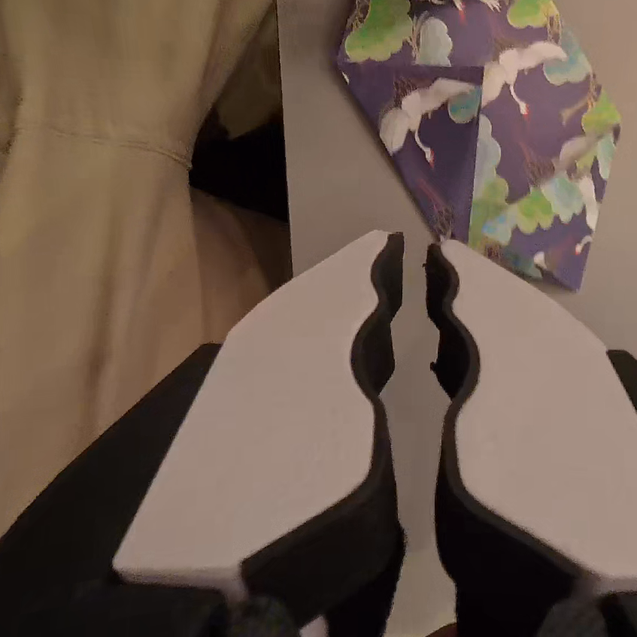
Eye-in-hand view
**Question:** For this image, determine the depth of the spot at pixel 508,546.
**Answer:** About 6.5cm

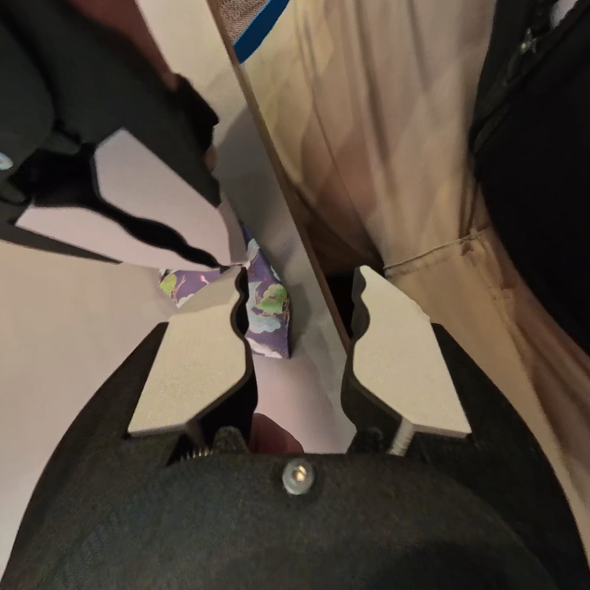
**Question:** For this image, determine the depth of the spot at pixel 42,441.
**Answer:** About 22.9cm

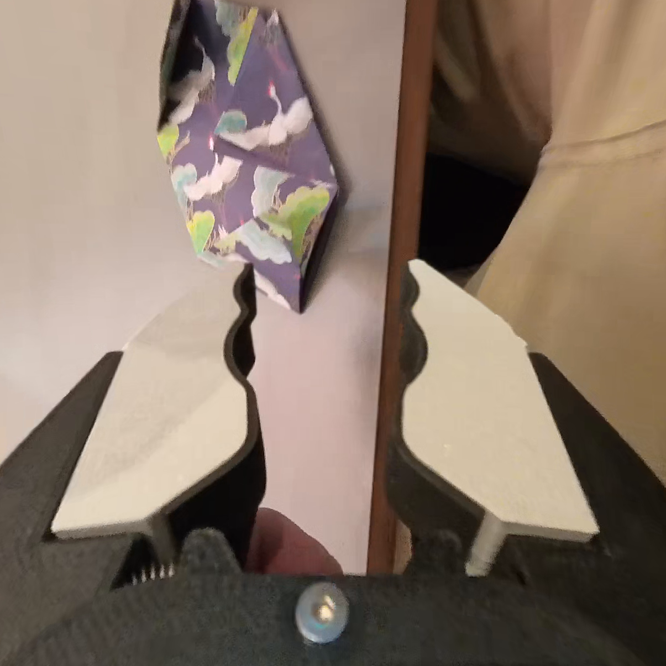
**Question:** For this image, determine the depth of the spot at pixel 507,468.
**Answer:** About 7.1cm

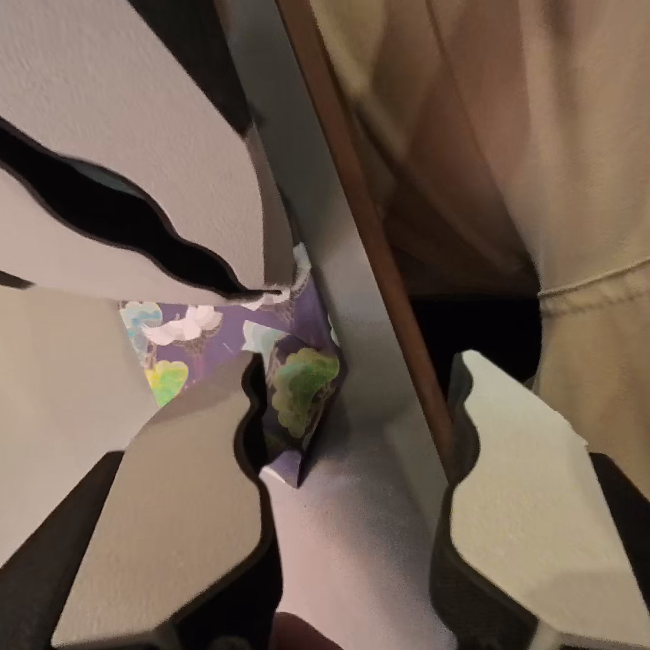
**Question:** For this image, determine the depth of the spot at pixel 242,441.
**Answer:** About 9.3cm

